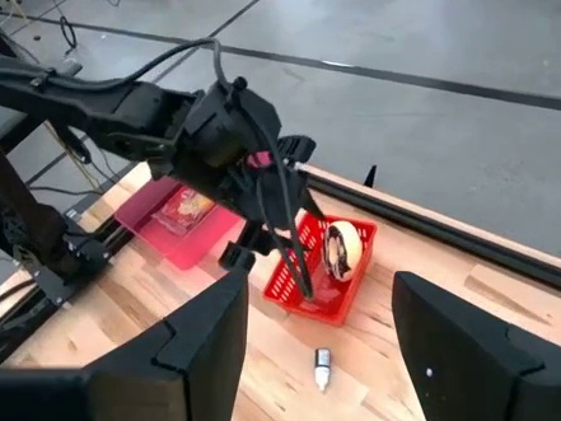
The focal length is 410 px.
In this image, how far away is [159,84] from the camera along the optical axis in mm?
3282

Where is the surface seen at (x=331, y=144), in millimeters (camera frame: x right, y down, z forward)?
(264, -341, 2142)

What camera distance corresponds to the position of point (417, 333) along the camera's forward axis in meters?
0.088

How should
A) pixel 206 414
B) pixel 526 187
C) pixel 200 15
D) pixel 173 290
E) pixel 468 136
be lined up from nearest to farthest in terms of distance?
1. pixel 206 414
2. pixel 173 290
3. pixel 526 187
4. pixel 468 136
5. pixel 200 15

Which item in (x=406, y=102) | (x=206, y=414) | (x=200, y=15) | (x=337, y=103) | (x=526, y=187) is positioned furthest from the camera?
(x=200, y=15)

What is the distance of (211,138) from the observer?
40.3 centimetres

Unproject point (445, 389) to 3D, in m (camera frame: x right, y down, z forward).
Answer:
(0.032, 0.034, 0.077)

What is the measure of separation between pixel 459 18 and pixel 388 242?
247.3cm

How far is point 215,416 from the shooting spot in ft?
0.245

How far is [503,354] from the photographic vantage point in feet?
0.206

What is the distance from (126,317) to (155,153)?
0.374 metres

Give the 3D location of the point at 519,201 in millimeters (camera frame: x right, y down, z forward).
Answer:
(911, -34, 1559)

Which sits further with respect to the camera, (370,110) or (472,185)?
(370,110)

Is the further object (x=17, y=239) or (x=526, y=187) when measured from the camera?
(x=526, y=187)

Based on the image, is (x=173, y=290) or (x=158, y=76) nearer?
(x=173, y=290)

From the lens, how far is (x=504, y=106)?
192.5cm

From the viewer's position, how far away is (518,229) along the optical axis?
1.482m

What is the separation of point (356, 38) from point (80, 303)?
257.9 cm

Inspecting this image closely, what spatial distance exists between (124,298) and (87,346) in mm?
93

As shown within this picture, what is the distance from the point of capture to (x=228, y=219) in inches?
28.49

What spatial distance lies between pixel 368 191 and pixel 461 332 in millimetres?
622

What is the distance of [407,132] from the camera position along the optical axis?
201.4cm

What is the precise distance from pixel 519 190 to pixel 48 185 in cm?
260.4
